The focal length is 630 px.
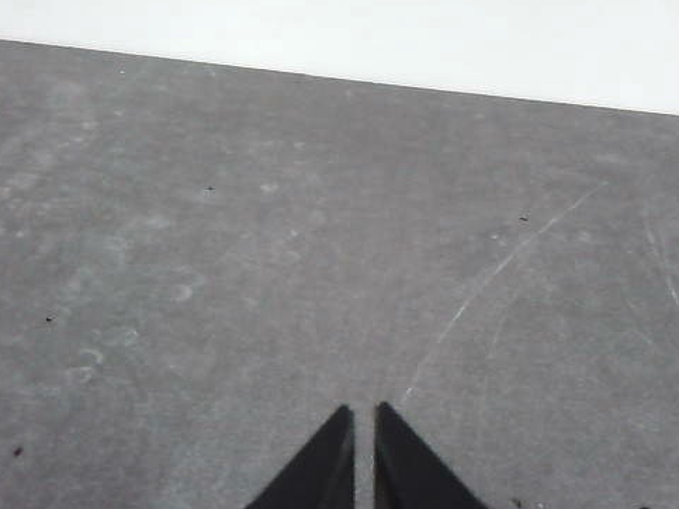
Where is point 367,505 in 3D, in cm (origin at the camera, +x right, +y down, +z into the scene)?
(1.1, 9.7, 24.3)

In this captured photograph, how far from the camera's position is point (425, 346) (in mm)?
329

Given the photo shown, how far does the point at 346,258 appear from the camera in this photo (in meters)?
0.396

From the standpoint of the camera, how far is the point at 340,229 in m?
0.425

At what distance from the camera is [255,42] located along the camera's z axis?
0.682m

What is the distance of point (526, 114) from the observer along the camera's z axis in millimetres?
669

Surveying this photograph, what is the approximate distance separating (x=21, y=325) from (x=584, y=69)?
1.924 ft

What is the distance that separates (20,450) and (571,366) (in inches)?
10.14

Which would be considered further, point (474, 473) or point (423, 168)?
point (423, 168)

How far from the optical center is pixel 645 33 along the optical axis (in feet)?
2.092

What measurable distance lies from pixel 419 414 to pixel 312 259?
13.6 centimetres

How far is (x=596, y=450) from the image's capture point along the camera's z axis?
0.914 ft

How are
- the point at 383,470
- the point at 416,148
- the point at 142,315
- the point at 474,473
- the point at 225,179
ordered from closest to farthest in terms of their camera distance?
the point at 383,470 < the point at 474,473 < the point at 142,315 < the point at 225,179 < the point at 416,148

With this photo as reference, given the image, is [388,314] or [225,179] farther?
[225,179]

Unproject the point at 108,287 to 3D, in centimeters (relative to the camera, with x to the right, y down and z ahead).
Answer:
(-12.4, 1.8, 34.6)

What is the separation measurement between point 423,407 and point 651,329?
160 millimetres

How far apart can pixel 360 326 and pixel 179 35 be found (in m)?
0.474

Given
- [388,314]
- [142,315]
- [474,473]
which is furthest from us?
[388,314]

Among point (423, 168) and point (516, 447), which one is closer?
point (516, 447)

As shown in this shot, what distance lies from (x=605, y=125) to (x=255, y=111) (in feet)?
1.185

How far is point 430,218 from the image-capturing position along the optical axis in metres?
0.452

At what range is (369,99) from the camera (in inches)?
26.18

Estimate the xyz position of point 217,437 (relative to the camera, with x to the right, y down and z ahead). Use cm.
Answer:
(-5.1, 7.7, 26.5)
